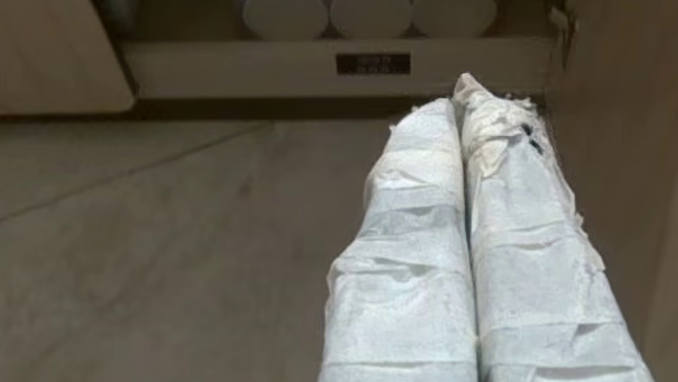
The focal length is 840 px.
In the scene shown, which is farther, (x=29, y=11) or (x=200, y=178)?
(x=200, y=178)

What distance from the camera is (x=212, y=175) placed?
861 mm

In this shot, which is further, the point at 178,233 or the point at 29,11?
the point at 178,233

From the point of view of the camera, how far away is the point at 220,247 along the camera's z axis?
0.819m

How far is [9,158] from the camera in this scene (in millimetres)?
887

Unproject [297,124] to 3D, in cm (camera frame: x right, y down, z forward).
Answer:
(-4.3, -6.9, 88.7)

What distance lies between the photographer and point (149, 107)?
2.966ft

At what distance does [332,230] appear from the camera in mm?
815

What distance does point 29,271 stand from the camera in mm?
819

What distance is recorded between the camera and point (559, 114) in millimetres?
754

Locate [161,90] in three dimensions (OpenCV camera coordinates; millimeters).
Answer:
(-174, -98, 844)

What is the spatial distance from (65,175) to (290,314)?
28.1 centimetres

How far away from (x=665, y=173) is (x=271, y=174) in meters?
0.448

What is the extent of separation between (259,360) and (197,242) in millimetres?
137

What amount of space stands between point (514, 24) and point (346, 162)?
216 millimetres

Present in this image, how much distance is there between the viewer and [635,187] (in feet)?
1.820

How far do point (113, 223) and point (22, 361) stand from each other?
151 millimetres

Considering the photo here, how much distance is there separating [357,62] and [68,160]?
1.045 ft

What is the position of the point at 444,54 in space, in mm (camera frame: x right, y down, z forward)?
(100, -128, 788)

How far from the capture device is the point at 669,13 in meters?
0.466
